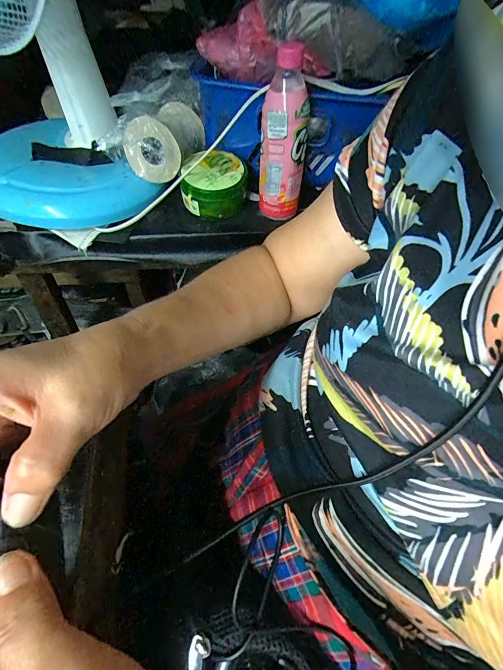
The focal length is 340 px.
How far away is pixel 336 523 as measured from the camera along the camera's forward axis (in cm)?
22.1

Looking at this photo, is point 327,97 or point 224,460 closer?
point 224,460

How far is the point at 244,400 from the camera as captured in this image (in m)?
0.354

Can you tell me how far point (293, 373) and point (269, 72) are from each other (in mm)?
461

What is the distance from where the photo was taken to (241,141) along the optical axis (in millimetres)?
550

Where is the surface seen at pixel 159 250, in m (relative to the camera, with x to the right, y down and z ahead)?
(-0.143, -0.132, 0.526)

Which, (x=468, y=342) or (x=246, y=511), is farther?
(x=246, y=511)

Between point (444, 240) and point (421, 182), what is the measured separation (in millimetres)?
38

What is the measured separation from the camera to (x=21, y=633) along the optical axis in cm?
11.2

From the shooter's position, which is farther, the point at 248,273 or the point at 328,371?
the point at 248,273

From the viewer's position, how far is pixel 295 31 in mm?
423

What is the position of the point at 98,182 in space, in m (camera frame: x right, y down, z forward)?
(-0.227, -0.226, 0.502)

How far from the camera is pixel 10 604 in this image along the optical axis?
0.122m

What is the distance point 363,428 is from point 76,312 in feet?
2.666

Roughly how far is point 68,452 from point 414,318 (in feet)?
0.625

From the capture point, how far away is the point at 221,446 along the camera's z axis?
1.171ft

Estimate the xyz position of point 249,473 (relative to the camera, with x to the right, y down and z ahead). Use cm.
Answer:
(-0.2, 12.0, 29.3)

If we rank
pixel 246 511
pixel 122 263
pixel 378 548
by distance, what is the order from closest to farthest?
pixel 378 548 → pixel 246 511 → pixel 122 263

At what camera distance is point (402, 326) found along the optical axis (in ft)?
0.652

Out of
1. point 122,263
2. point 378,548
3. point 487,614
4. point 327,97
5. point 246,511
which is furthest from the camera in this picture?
point 122,263

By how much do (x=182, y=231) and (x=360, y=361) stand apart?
0.395 m

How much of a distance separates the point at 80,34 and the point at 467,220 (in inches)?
21.67

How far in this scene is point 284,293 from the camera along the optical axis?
32.7 cm
